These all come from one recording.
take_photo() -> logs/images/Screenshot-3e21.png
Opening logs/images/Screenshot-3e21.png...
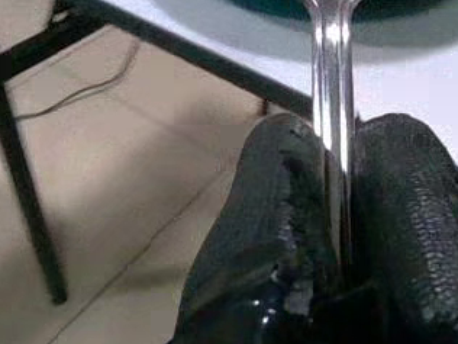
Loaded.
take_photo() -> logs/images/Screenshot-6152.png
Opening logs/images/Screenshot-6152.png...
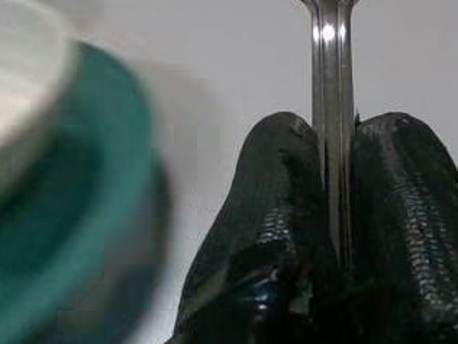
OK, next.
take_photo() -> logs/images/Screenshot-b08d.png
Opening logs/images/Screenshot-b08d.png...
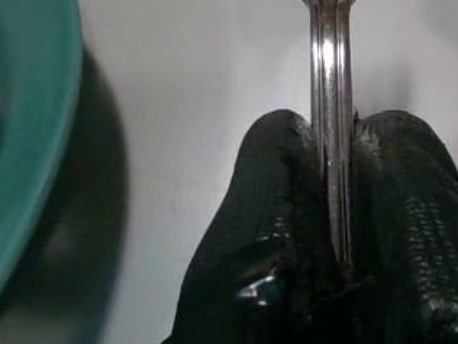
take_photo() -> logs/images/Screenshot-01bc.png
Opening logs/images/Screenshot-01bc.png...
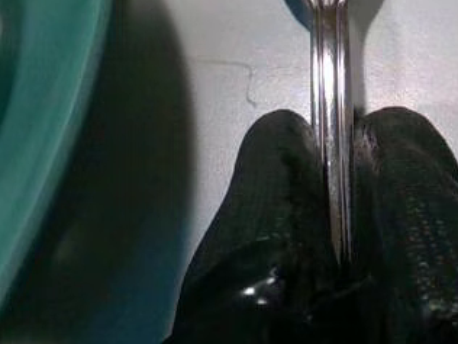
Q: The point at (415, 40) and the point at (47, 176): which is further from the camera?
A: The point at (415, 40)
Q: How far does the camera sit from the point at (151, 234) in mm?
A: 102 millimetres
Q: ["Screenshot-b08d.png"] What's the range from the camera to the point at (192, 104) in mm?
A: 150 millimetres
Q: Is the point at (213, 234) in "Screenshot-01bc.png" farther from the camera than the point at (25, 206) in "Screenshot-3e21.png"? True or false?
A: False
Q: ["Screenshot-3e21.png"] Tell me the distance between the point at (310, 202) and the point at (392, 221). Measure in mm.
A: 10 millimetres
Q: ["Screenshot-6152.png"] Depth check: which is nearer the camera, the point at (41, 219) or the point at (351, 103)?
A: The point at (351, 103)
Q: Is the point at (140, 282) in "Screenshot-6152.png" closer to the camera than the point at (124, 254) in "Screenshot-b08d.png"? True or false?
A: False
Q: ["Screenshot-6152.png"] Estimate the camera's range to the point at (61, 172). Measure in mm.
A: 270 millimetres
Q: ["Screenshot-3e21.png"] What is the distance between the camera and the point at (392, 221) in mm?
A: 65 millimetres
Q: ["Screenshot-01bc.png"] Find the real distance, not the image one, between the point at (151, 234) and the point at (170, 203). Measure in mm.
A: 6 millimetres
